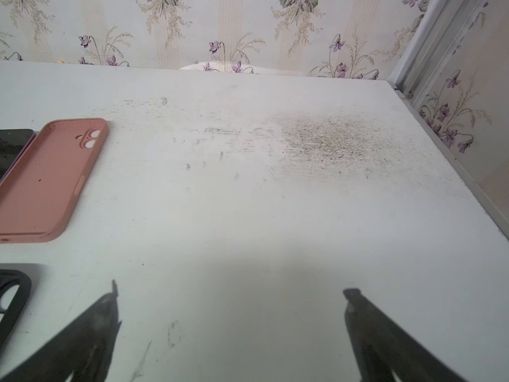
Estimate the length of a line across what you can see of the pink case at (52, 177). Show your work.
Actual span ≈ 15.6 cm
Edge pixels: (5, 242), (96, 118)
Span in pixels = sqrt((96 - 5)^2 + (242 - 118)^2) = 154 px
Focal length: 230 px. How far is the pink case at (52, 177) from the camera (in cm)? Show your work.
Depth = focal length * actual span / span in pixels = 230 * 15.6 / 154 = 23.3 cm
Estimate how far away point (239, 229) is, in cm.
20.6
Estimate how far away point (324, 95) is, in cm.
35.7
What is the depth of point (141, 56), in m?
0.430
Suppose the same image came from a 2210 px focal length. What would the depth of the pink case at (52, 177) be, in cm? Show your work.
Depth = focal length * actual span / span in pixels = 2210 * 15.6 / 154 = 223.9 cm
